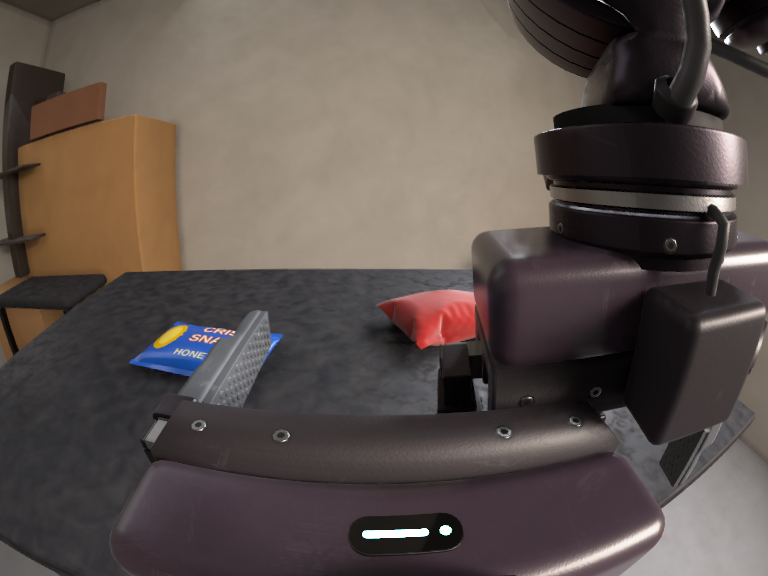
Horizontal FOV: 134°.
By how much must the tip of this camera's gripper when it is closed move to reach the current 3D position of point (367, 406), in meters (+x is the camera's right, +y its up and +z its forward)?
(-0.026, -0.183, 0.378)

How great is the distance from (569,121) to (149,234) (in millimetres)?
1839

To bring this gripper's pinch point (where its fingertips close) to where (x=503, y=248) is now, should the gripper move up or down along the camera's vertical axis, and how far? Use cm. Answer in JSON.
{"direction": "up", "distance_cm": 3.2}

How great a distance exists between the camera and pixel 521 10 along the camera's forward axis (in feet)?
0.230

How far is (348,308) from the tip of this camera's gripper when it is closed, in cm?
77.2

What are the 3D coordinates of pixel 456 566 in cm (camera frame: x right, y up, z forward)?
(1.1, -4.3, 3.7)

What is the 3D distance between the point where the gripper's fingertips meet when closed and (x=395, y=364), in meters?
0.529

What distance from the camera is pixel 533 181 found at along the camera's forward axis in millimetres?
2067

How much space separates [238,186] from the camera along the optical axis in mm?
1751

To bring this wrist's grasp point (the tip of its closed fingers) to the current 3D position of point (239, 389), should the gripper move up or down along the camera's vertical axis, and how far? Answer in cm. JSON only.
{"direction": "down", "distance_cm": 1.8}

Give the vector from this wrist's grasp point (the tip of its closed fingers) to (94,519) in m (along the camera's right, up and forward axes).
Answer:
(-0.371, -0.277, 0.062)

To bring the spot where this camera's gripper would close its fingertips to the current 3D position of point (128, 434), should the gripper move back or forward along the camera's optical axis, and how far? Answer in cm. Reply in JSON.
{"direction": "forward", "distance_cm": 21.9}

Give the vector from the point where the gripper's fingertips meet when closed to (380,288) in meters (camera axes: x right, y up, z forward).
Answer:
(-0.009, 0.020, 0.935)

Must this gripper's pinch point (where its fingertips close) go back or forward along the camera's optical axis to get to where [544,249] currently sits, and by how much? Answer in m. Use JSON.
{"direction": "back", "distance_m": 0.089}

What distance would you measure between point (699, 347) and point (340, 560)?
0.077 meters

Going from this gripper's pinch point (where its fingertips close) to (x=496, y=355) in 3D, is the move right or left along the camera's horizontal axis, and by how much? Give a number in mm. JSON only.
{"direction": "right", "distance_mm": 30}

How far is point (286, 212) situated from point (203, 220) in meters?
0.535

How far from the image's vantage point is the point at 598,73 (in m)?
0.064

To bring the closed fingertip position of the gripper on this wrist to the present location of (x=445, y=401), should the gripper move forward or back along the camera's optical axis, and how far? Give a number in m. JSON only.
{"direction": "back", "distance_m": 0.065}

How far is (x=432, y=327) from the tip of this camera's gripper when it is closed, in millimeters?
554
